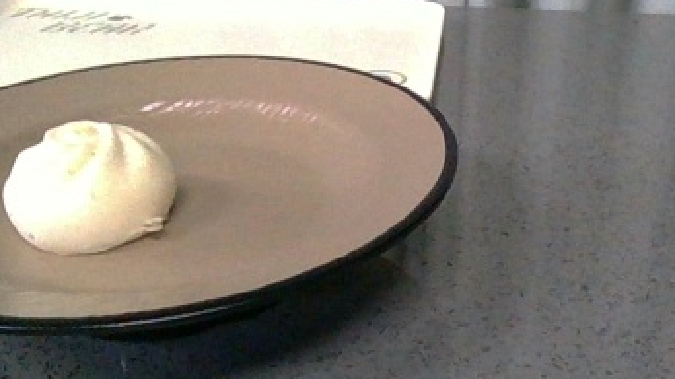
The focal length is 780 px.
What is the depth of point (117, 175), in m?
0.267
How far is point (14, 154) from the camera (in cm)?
32.3
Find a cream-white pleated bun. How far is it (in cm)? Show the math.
Pixel: (88, 187)
Edge pixels: (89, 121), (89, 253)
Apparent size = 253 - 121 = 132 px
True size ≈ 4.8 cm
Distance from the camera = focal length * true size / apparent size = 780 * 4.8 / 132 = 28.4 cm
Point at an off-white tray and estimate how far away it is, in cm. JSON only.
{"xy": [49, 37], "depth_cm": 59.7}
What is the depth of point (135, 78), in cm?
37.2
